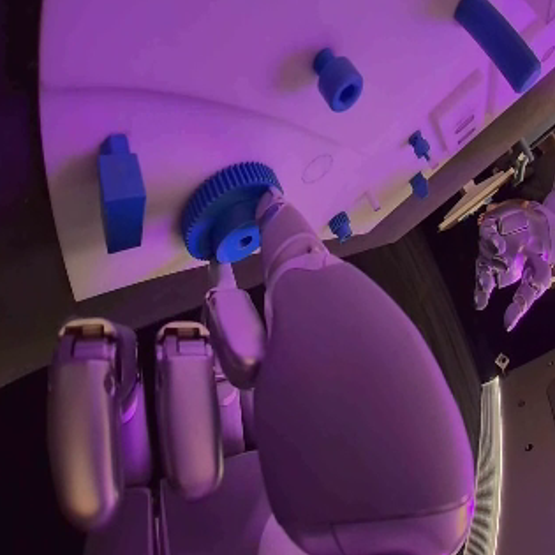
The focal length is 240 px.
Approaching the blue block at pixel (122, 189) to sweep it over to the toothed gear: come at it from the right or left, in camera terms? Left
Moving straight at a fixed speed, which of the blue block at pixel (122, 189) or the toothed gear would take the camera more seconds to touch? The toothed gear
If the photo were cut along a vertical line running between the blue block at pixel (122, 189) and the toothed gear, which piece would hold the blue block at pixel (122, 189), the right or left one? Left
